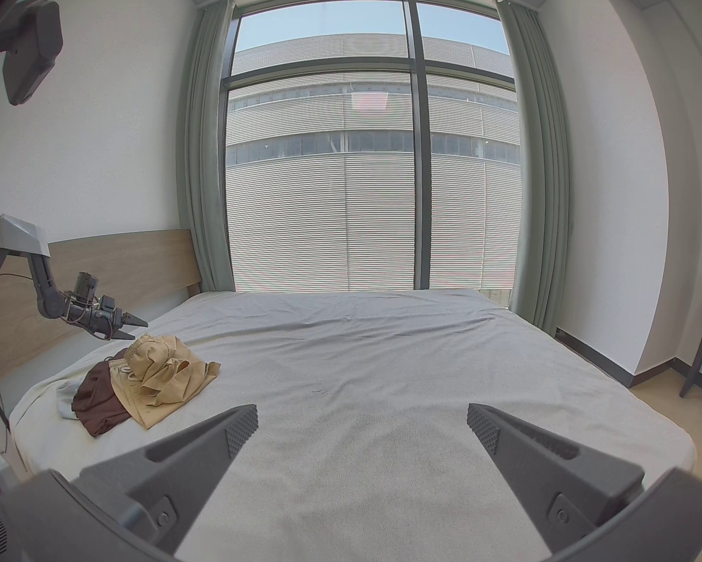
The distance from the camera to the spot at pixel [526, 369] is 52.6 centimeters.
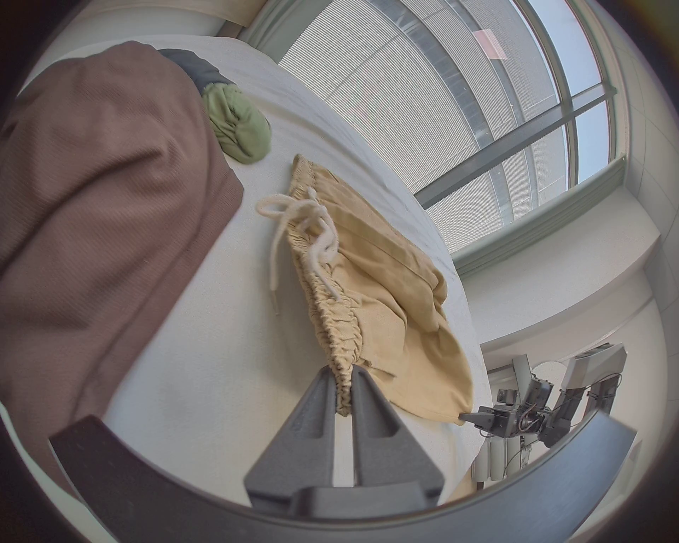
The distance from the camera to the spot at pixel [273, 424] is 10.3 centimeters.
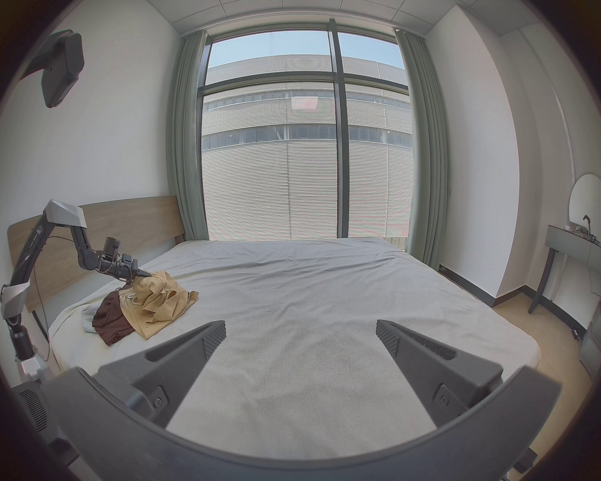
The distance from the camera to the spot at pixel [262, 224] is 160.5 centimeters.
